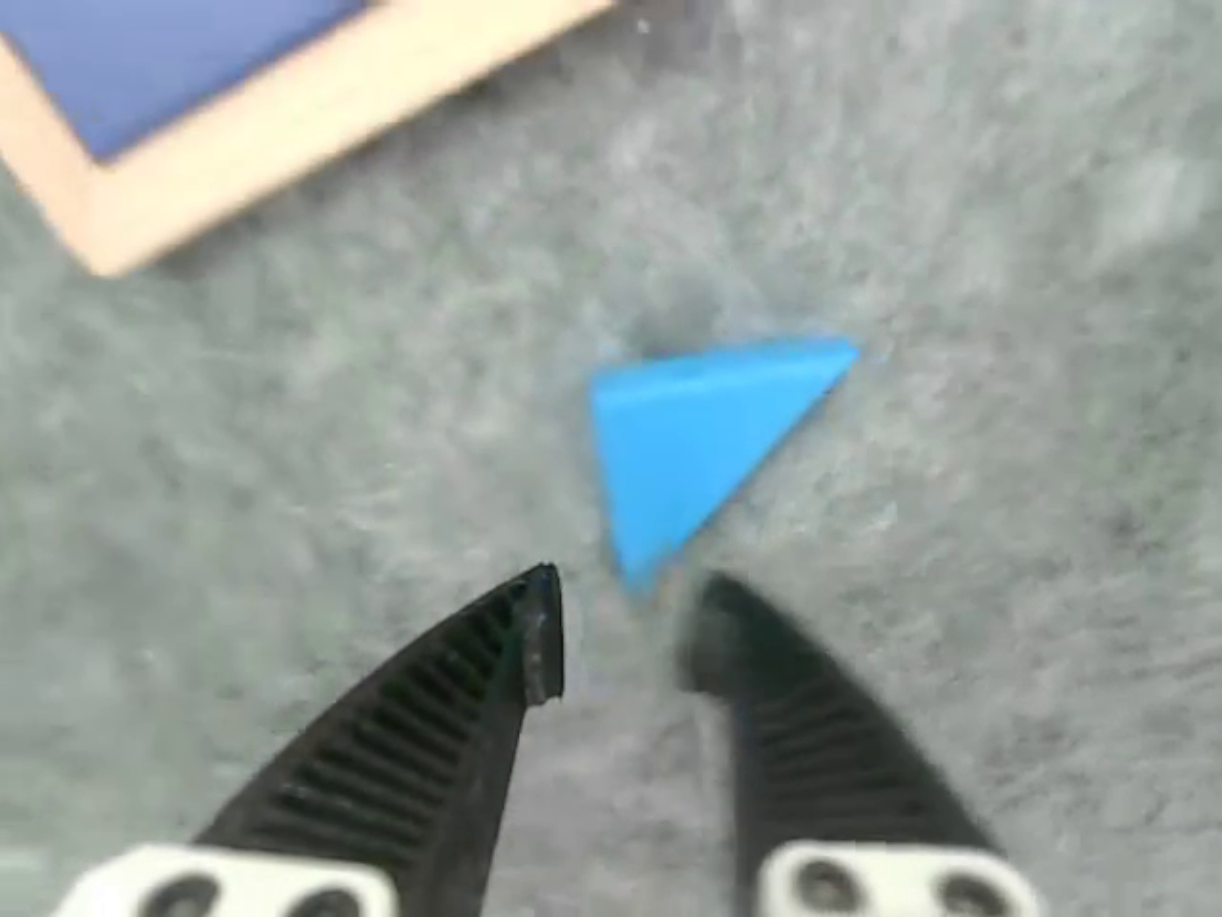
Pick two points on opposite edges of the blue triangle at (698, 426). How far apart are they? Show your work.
Physical size ~ 2.2 cm
Edge pixels: (632, 365), (750, 474)
Apparent size = sqrt((750 - 632)**2 + (474 - 365)**2) = 161 px
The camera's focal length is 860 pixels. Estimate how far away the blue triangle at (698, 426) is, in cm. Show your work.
Distance from the camera = focal length * physical size / apparent size = 860 * 2.2 / 161 = 11.8 cm
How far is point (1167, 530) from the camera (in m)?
0.13
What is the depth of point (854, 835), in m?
0.08
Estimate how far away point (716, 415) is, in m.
0.12
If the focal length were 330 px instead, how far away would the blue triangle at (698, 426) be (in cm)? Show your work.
Distance from the camera = focal length * physical size / apparent size = 330 * 2.2 / 161 = 4.5 cm
